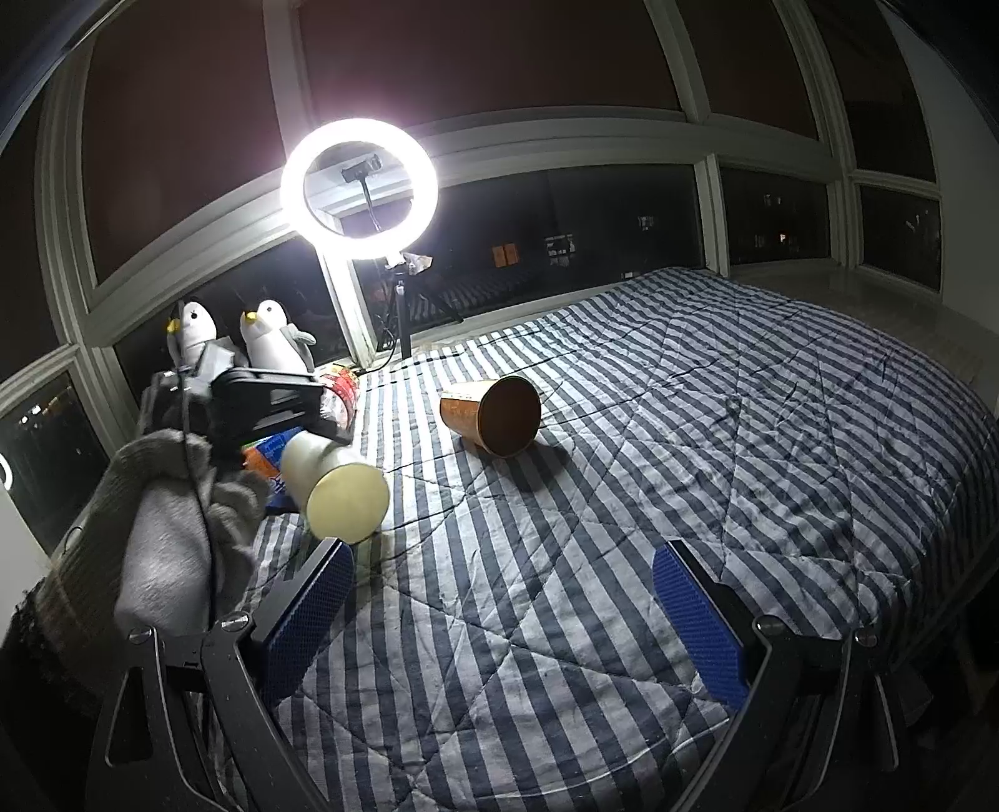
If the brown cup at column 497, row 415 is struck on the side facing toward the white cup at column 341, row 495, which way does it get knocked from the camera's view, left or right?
right

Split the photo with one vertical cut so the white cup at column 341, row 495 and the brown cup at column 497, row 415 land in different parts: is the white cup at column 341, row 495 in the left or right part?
left

